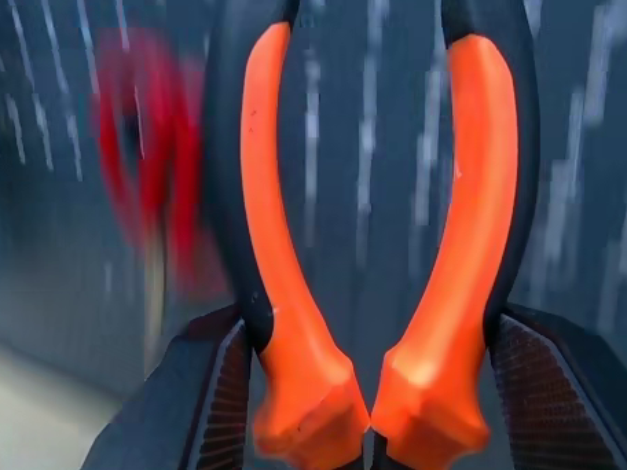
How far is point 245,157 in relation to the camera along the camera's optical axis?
0.287 ft

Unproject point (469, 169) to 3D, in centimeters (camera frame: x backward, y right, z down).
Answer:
(-9.3, 2.6, -1.1)

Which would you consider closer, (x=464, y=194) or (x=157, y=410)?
(x=157, y=410)

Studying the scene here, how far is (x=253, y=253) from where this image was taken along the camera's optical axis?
87 millimetres

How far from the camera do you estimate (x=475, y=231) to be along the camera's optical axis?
90 millimetres

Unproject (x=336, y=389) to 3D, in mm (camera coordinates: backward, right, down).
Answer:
(-86, 4, 25)

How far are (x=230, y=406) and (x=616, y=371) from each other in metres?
0.053

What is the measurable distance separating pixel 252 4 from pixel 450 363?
0.215 feet

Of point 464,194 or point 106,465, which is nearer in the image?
point 106,465

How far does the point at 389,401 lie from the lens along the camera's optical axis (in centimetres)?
8.8

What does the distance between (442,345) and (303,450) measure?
0.093ft

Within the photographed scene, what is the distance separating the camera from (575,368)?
0.230 ft

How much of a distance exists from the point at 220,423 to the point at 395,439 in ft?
0.103

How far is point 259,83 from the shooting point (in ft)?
0.291

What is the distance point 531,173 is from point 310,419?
0.182 ft

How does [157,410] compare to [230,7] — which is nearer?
[157,410]

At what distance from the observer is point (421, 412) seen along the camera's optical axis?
84 millimetres

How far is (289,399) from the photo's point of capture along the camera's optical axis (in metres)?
0.086

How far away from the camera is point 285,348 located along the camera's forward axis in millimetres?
87

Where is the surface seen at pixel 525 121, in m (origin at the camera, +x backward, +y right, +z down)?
(-0.092, 0.036, -0.019)

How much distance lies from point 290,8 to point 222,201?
0.034 m
